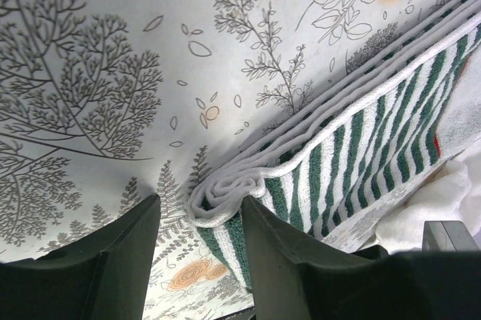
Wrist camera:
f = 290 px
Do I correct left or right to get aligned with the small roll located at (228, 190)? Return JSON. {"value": "right"}
